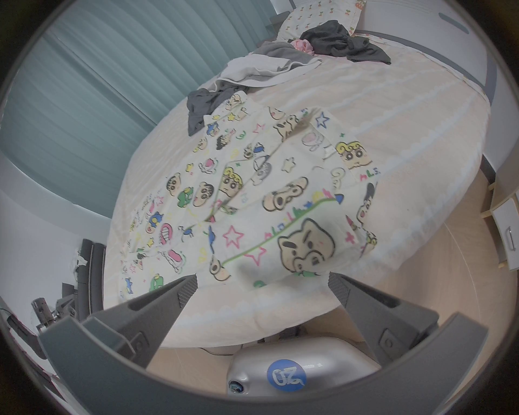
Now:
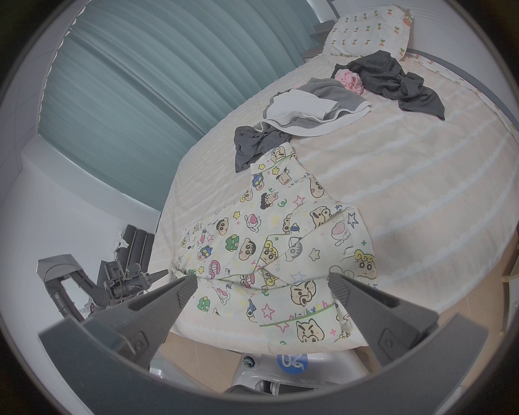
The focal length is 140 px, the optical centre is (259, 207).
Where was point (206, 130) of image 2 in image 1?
[158, 120]
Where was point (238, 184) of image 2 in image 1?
[191, 144]
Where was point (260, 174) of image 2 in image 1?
[215, 123]
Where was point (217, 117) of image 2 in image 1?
[170, 107]
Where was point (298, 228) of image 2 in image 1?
[262, 148]
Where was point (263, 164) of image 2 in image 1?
[217, 115]
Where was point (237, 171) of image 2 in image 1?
[190, 134]
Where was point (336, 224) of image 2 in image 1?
[305, 135]
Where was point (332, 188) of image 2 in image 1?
[294, 110]
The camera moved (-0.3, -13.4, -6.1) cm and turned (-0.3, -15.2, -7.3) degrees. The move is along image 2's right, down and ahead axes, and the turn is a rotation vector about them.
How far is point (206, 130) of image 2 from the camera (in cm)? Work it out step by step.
In image 1: (158, 120)
Lens distortion: too large to triangulate
Estimated depth ≈ 136.3 cm
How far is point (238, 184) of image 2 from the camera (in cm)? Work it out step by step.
In image 1: (191, 144)
Lens distortion: too large to triangulate
Estimated depth ≈ 47.8 cm
